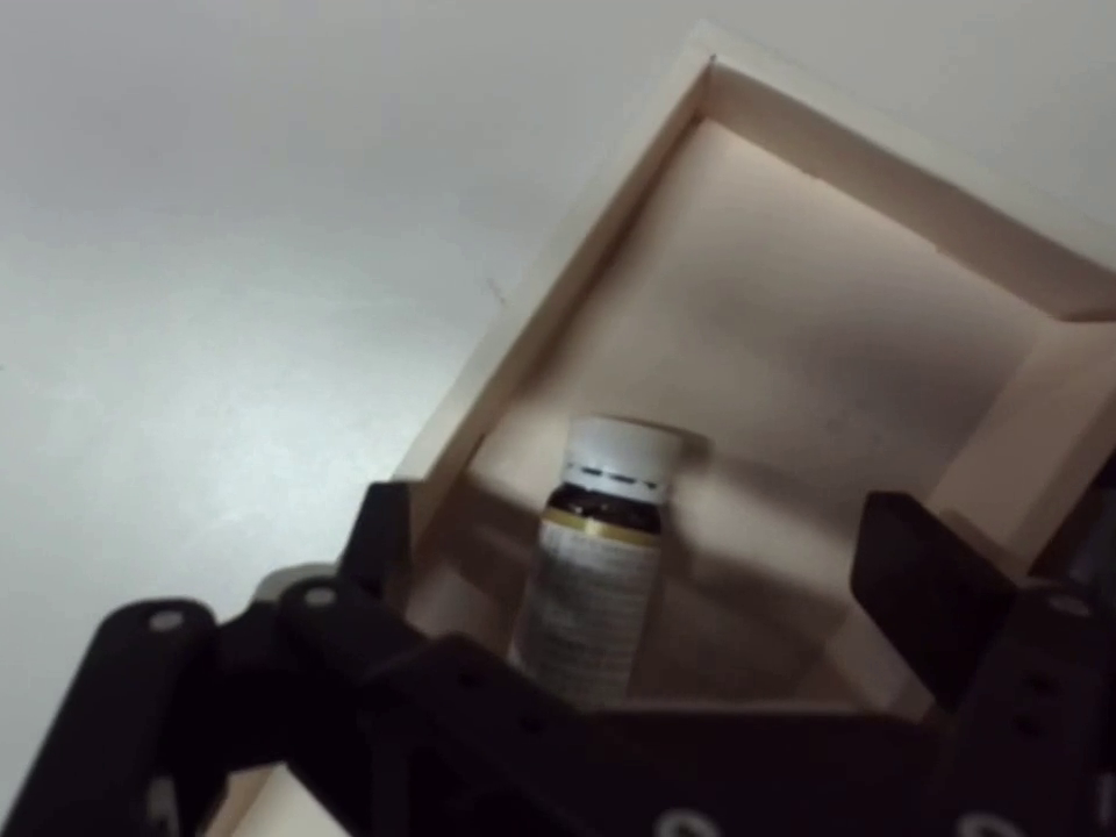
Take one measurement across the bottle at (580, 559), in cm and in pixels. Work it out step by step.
Physical size ~ 2.4 cm
Edges: (537, 549), (657, 577)
Size in pixels = sqrt((657 - 537)**2 + (577 - 549)**2) = 123 px
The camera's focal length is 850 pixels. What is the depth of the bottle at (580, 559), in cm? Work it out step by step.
Depth = focal length * physical size / size in pixels = 850 * 2.4 / 123 = 16.6 cm
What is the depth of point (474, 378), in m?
0.179
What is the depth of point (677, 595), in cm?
17.7
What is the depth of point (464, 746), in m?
0.082
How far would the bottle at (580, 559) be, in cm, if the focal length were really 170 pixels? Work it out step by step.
Depth = focal length * physical size / size in pixels = 170 * 2.4 / 123 = 3.3 cm
